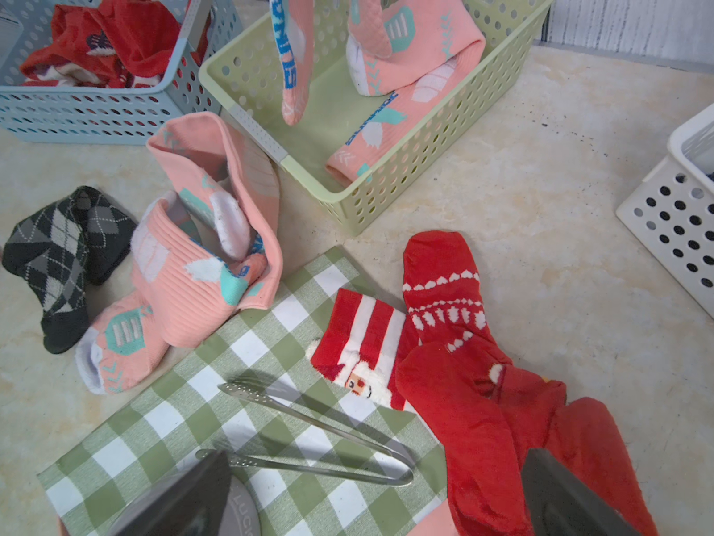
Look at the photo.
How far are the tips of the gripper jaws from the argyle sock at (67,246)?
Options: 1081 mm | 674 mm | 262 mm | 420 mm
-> 420 mm
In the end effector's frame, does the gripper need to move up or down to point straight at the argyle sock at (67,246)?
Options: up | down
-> down
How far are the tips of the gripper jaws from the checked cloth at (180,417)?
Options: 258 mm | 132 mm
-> 258 mm
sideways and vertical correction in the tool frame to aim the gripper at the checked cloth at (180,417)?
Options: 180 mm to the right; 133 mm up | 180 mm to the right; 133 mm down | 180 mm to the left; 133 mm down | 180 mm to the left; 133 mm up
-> 180 mm to the left; 133 mm down
